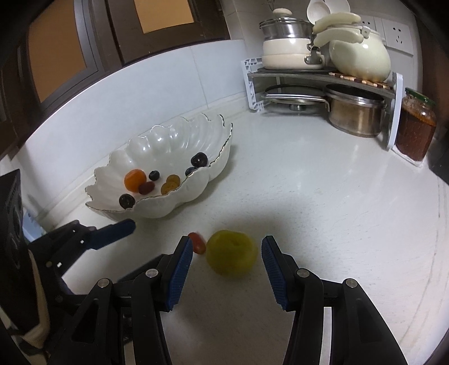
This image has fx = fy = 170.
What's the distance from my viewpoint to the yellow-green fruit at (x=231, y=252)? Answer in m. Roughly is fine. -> 0.14 m
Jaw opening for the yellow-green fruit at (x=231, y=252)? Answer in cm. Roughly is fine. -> 4 cm
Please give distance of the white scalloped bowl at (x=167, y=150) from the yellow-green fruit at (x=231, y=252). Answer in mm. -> 308 mm
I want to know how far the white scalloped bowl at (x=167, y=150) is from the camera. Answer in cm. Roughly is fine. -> 37 cm
